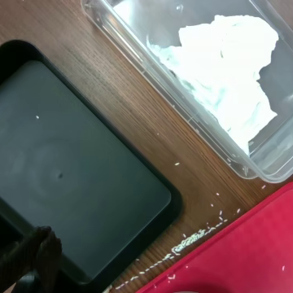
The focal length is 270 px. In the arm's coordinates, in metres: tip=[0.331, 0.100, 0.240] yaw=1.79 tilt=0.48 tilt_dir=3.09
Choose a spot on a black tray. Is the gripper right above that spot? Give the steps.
Black tray: pixel (47, 171)
Spot straight below the gripper: (158, 173)
Error right in the picture ≈ -0.135 m
Error up in the picture ≈ 0.004 m
Picture right, in the arm's axes = (cos(yaw), sin(yaw)) = (cos(1.79), sin(1.79)) = (-0.217, 0.976)
Picture up, in the arm's axes = (-sin(yaw), cos(yaw)) = (-0.976, -0.217)
Move = error right × picture right + error up × picture up = -0.135 × (-0.217, 0.976) + 0.004 × (-0.976, -0.217) = (0.025, -0.133) m
Goal = tip + move = (0.331, 0.100) + (0.025, -0.133) = (0.356, -0.033) m
Distance to move = √(0.025² + (-0.133)²) = 0.135 m
Lined up (within 0.02 m)? 0.135 ≥ 0.02, so no
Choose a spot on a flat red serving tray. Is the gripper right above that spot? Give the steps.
Flat red serving tray: pixel (275, 244)
Spot straight below the gripper: (158, 173)
Error right in the picture ≈ 0.162 m
Error up in the picture ≈ -0.100 m
Picture right, in the arm's axes = (cos(yaw), sin(yaw)) = (cos(1.79), sin(1.79)) = (-0.217, 0.976)
Picture up, in the arm's axes = (-sin(yaw), cos(yaw)) = (-0.976, -0.217)
Move = error right × picture right + error up × picture up = 0.162 × (-0.217, 0.976) + (-0.100) × (-0.976, -0.217) = (0.062, 0.180) m
Goal = tip + move = (0.331, 0.100) + (0.062, 0.180) = (0.393, 0.280) m
Distance to move = √(0.062² + 0.180²) = 0.190 m
Lined up (within 0.02 m)? 0.190 ≥ 0.02, so no
